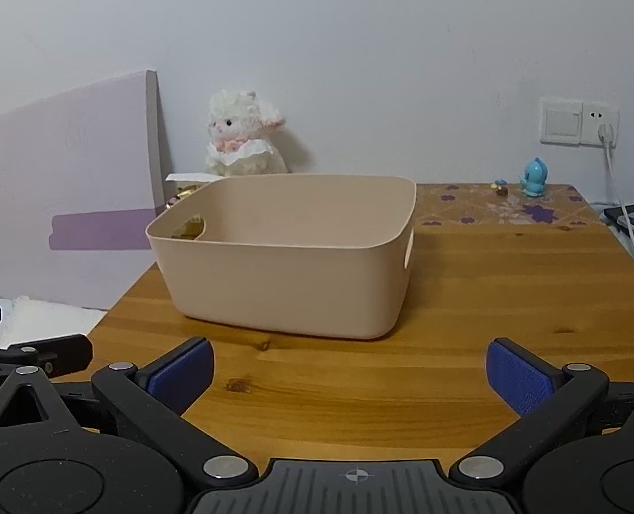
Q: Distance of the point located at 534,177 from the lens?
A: 72.0 centimeters
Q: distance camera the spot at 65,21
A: 82.1 centimeters
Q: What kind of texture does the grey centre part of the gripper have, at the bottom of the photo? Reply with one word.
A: Ridged
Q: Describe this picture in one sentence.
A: A robot gripper is open in front of a wooden table holding an empty beige plastic bin, with a white plush toy behind it and a small blue figurine near a wall socket.
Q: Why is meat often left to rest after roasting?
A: Resting helps the meat hold on to its juices when it is cut.
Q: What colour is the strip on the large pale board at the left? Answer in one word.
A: Purple
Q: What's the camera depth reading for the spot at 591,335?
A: 39.8 centimeters
